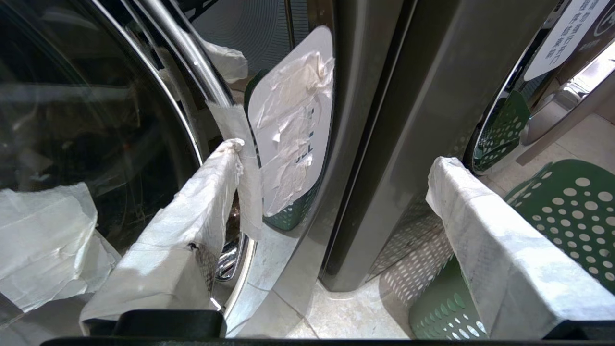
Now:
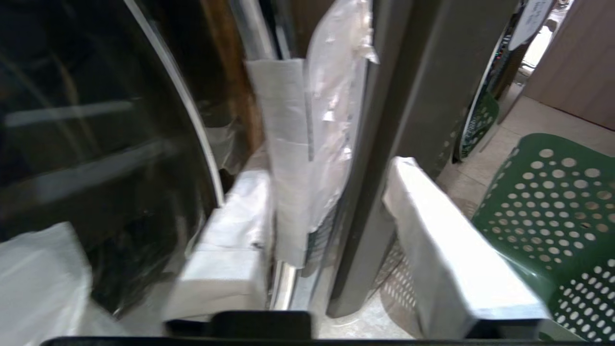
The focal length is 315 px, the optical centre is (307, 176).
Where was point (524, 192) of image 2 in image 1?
[550, 216]
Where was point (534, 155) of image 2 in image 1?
[569, 182]
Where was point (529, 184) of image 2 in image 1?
[557, 209]
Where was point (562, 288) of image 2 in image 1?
hidden
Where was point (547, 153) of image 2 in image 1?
[584, 182]
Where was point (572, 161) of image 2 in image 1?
[609, 195]
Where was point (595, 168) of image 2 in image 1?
out of view
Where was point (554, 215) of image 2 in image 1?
[576, 245]
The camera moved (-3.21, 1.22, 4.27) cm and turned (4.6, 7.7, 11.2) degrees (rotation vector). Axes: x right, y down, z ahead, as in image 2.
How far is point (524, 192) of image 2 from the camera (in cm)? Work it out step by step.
Match in image 1: (550, 216)
Lens distortion: small
Without the rotation = (550, 216) rotated by (-4.6, -7.7, -11.2) degrees = (495, 197)
Disparity in x = 495 - 524 = -29 px
Pixels from centre = 495 - 307 = 188 px
Depth = (focal length * move right - pixels from centre * move ahead) / disparity = (315 * (-3.21) - 188 * 4.27) / (-29) = (-1011.15 - 802.76) / (-29) = -1813.91 / (-29) = 62.5 cm
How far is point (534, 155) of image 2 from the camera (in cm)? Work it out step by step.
Match in image 1: (569, 182)
Lens distortion: small
Without the rotation = (569, 182) rotated by (-4.6, -7.7, -11.2) degrees = (503, 163)
Disparity in x = 503 - 534 = -31 px
Pixels from centre = 503 - 307 = 196 px
Depth = (focal length * move right - pixels from centre * move ahead) / disparity = (315 * (-3.21) - 196 * 4.27) / (-31) = (-1011.15 - 836.92) / (-31) = -1848.07 / (-31) = 59.6 cm
